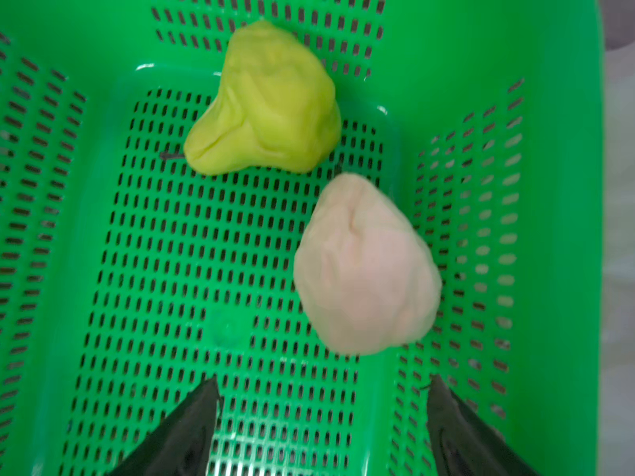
### How far does the green pear at [269, 103] sit to either side of the jaws? (in millimetres)
Left: 25 mm

### So is the cream-white pear at [363, 264] left of the fingers, or right of them?
Right

### Tell me the distance from the camera to the cream-white pear at [363, 264]. (in millimetres)
Approximately 115 mm

### Estimate the camera's range to the green pear at [269, 103]. (in millimetres)
Approximately 126 mm

